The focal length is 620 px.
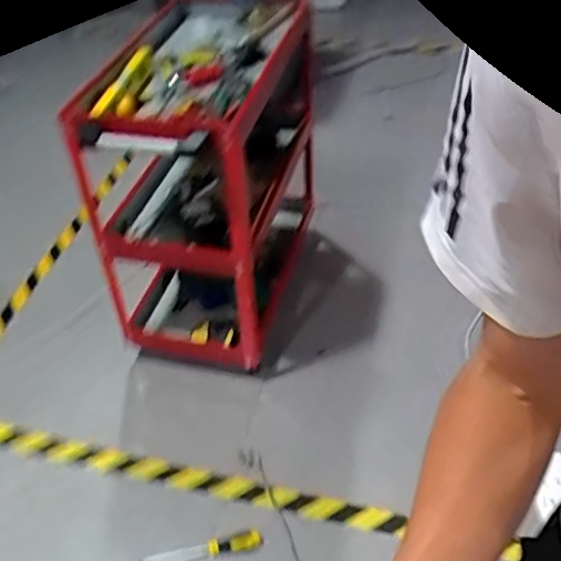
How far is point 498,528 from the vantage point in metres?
0.411

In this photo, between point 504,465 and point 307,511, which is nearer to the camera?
point 504,465

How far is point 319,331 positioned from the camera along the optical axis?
163.1 centimetres

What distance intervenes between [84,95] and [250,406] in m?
0.761

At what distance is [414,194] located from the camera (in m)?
2.062

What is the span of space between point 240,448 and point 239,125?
28.04 inches

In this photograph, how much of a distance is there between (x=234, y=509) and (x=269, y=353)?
392 millimetres

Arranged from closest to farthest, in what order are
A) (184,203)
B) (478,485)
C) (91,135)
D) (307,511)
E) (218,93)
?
(478,485) < (91,135) < (218,93) < (307,511) < (184,203)

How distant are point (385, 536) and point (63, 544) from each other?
0.648 meters

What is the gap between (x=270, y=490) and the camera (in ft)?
4.288

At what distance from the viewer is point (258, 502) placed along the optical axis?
1.295 m

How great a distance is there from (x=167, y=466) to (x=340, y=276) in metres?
0.706

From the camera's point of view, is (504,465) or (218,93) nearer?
(504,465)

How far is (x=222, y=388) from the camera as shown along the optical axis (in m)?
1.477

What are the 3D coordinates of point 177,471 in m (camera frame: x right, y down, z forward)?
(-0.225, 0.419, 1.365)

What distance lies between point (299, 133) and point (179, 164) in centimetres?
31.2

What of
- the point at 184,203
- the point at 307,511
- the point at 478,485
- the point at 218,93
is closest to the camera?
the point at 478,485

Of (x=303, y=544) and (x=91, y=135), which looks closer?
(x=91, y=135)

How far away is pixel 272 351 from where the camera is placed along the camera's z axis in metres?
1.547

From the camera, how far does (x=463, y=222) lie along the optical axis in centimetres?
35.8

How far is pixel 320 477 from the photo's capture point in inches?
52.87

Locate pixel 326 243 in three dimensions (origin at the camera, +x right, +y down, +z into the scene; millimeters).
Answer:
(135, -106, 1813)

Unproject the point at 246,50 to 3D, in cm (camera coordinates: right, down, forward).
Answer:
(-7.4, -49.3, 133.4)
